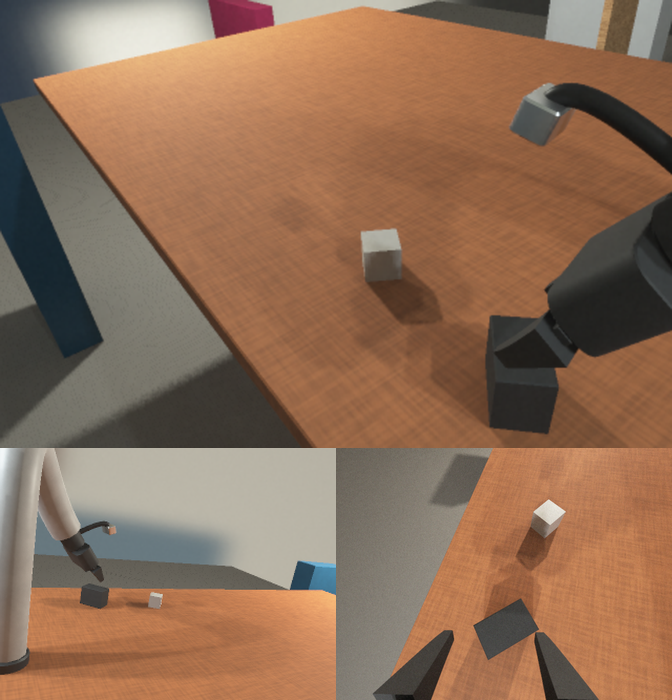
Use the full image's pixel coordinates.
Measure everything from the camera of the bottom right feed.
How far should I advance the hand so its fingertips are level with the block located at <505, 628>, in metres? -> Approximately 0.028 m.
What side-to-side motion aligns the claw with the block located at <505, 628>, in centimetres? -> Right by 1.1 cm.
